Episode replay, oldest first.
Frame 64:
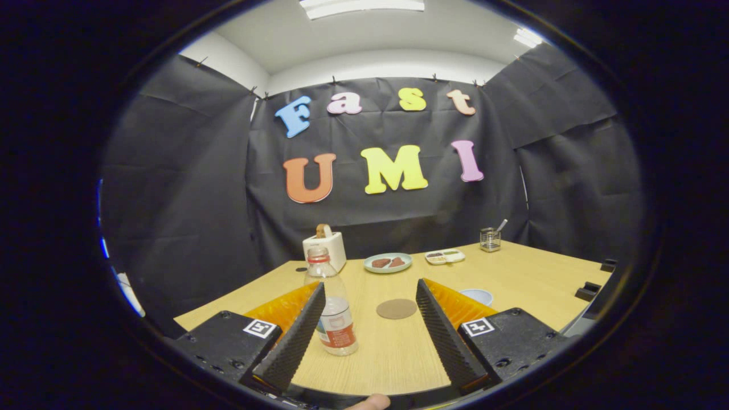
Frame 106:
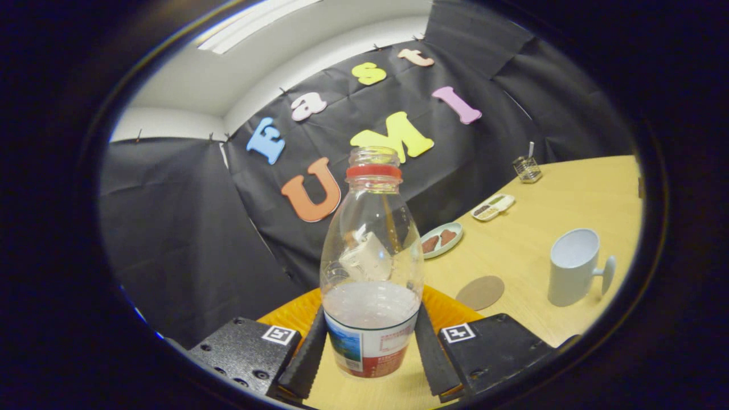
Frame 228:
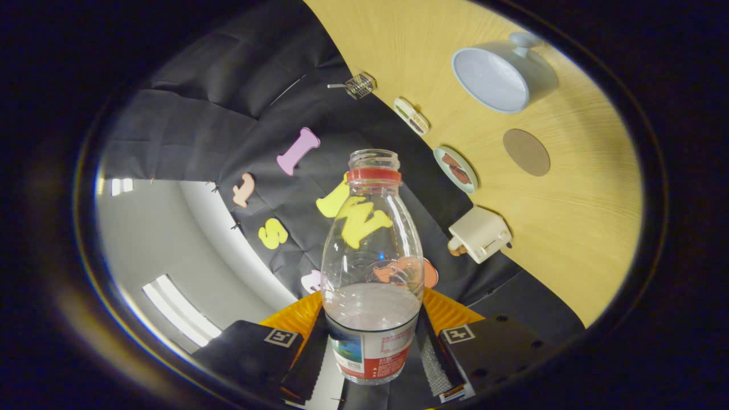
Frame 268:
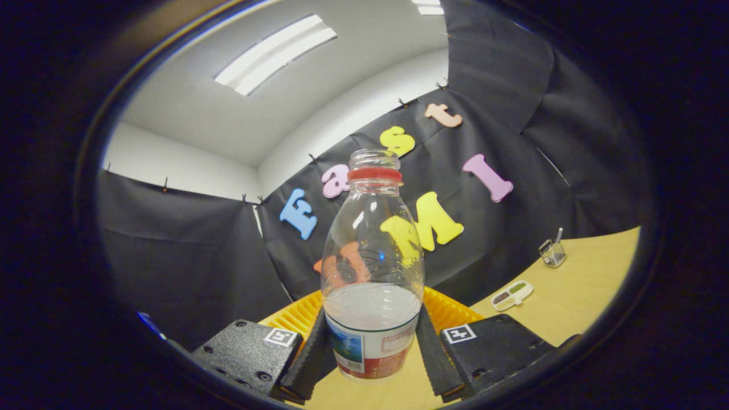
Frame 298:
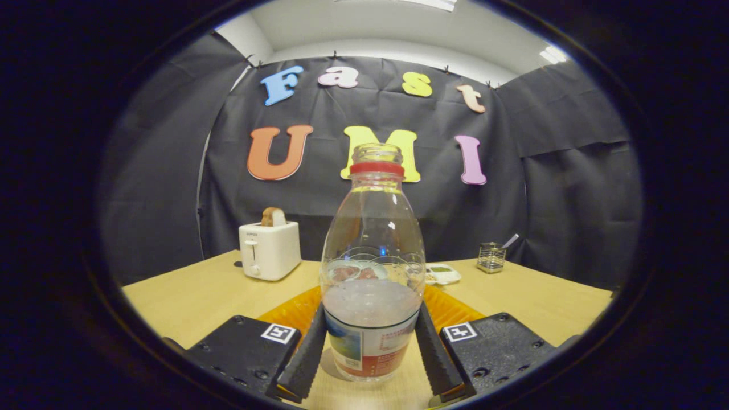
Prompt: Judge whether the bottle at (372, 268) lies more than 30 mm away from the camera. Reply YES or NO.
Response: YES

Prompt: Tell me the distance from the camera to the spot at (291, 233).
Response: roughly 534 mm

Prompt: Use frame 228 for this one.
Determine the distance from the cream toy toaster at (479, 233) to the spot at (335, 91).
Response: roughly 979 mm

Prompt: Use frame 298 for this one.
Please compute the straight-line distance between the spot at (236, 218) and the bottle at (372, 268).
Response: roughly 834 mm

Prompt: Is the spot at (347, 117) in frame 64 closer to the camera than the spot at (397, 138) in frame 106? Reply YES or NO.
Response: NO

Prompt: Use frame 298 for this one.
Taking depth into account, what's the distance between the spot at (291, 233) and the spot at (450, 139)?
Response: roughly 859 mm

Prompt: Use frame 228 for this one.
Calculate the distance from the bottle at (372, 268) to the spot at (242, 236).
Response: roughly 1677 mm

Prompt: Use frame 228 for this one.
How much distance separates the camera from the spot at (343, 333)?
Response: roughly 82 mm

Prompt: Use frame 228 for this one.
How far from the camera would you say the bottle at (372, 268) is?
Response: roughly 86 mm

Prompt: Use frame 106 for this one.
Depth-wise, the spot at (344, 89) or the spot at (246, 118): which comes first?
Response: the spot at (344, 89)

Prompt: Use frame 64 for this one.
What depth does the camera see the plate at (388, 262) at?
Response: roughly 716 mm

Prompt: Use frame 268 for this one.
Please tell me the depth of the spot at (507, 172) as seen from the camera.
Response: roughly 781 mm

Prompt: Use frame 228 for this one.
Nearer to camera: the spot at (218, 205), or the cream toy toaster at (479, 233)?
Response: the cream toy toaster at (479, 233)

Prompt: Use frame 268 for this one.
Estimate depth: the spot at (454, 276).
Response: roughly 739 mm

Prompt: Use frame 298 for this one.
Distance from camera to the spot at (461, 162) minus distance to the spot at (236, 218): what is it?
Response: roughly 130 mm

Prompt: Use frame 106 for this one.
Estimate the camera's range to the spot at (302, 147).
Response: roughly 924 mm

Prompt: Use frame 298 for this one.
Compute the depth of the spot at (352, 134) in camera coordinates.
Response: roughly 763 mm

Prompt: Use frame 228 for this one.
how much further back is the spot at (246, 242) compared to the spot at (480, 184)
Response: roughly 836 mm

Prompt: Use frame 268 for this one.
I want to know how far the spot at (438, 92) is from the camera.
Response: roughly 1104 mm

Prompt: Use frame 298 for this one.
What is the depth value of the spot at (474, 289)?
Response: roughly 399 mm

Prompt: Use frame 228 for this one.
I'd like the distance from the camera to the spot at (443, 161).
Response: roughly 599 mm

